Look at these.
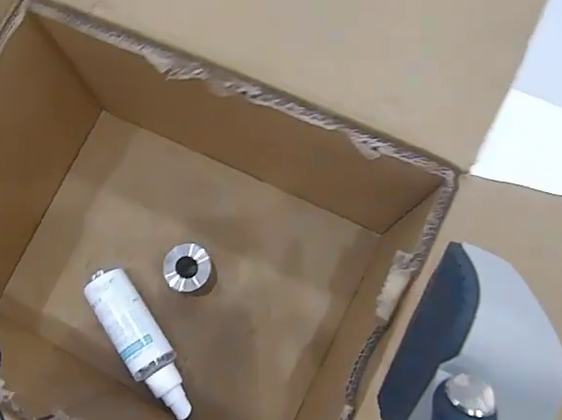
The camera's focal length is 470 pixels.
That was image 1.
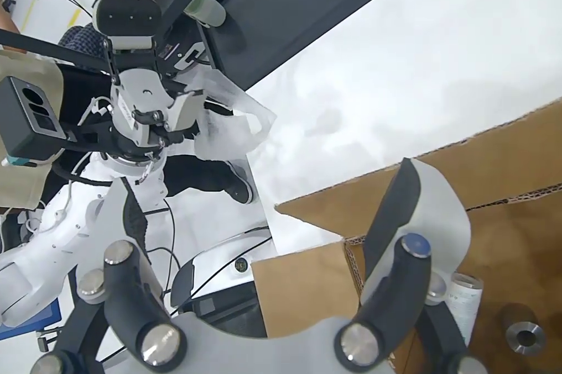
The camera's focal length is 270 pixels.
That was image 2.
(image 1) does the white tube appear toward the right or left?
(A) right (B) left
(B) left
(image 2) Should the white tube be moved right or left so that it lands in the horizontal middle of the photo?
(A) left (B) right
(A) left
